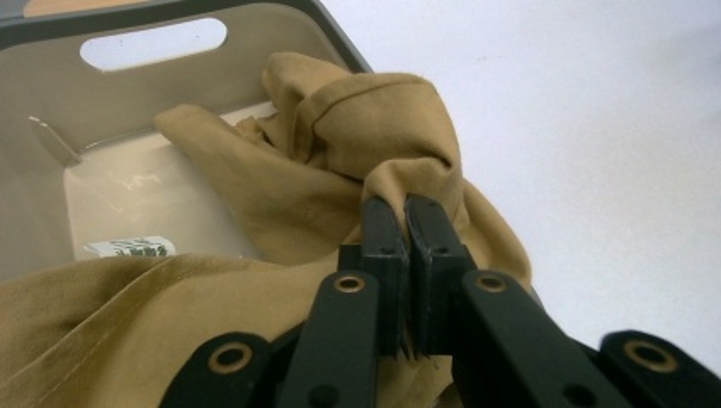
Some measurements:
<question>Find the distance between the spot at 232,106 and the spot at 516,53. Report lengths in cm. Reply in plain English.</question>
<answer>A straight line from the spot at 232,106 to the spot at 516,53 would be 27.8 cm long.</answer>
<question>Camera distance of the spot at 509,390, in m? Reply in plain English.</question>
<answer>The distance from the camera to the spot at 509,390 is 0.053 m.</answer>
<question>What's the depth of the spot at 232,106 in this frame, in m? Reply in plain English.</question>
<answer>Measured from the camera, the spot at 232,106 is 0.285 m away.</answer>
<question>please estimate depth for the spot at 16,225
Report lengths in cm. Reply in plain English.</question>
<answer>The spot at 16,225 sits 18.1 cm from the camera.</answer>
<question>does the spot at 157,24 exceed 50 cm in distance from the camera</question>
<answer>no</answer>
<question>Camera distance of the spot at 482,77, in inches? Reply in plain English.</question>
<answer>In camera coordinates, the spot at 482,77 has a depth of 13.5 in.</answer>
